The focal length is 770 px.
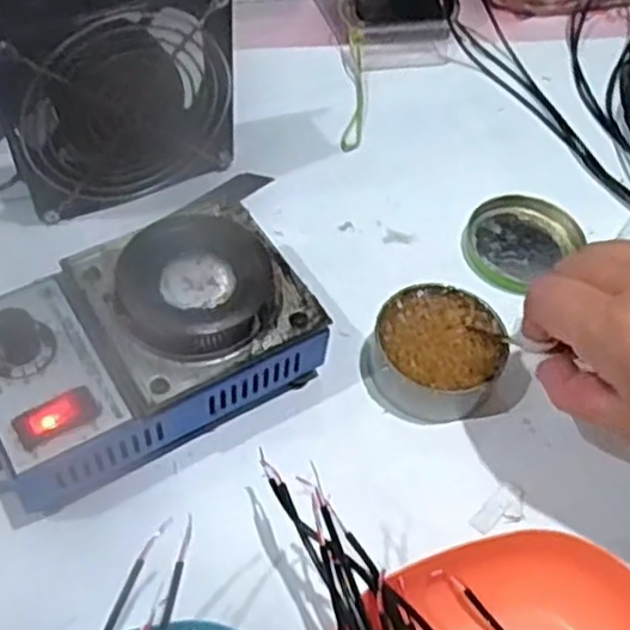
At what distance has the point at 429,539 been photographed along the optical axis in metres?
0.340

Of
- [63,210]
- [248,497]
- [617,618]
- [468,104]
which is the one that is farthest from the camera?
[468,104]

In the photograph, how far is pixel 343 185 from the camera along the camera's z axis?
464 mm

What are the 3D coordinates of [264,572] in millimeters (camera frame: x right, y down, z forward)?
(-21, 109, 325)

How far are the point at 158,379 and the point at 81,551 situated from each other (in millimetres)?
79

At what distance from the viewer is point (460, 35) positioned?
54.7 centimetres

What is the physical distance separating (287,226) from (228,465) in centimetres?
14.9

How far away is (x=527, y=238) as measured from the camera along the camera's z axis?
1.474 ft

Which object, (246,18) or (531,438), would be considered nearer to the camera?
(531,438)

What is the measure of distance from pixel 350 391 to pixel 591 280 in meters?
0.129

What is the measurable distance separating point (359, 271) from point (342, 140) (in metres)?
0.104

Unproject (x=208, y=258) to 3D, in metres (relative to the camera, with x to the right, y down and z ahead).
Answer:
(-0.049, -0.026, 0.352)

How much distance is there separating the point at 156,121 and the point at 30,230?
0.093 m

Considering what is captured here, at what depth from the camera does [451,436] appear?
0.370 m

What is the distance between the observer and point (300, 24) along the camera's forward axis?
56.3cm

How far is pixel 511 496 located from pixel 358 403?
0.271 feet

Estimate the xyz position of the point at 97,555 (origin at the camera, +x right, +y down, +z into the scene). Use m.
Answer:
(-0.092, 0.101, 0.322)

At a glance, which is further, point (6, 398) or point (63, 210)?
point (63, 210)

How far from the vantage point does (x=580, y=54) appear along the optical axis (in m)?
0.557

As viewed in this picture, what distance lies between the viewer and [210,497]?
34.3cm

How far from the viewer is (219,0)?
0.377 m

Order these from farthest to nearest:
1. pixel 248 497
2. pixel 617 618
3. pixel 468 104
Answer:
pixel 468 104
pixel 248 497
pixel 617 618

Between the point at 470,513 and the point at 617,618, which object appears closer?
the point at 617,618
